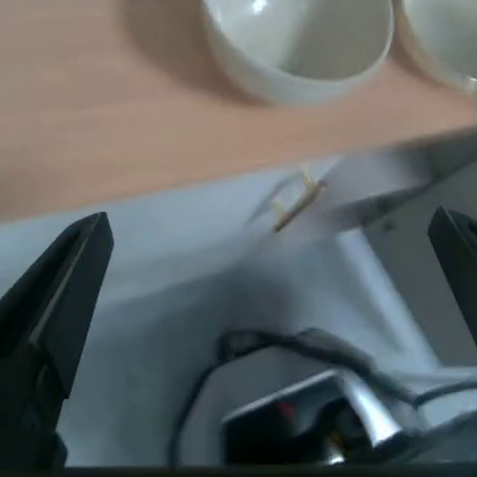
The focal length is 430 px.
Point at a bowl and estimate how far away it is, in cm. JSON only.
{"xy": [300, 48], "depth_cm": 36.4}
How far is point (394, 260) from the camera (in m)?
1.04
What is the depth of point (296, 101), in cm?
32.6
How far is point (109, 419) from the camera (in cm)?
95.9
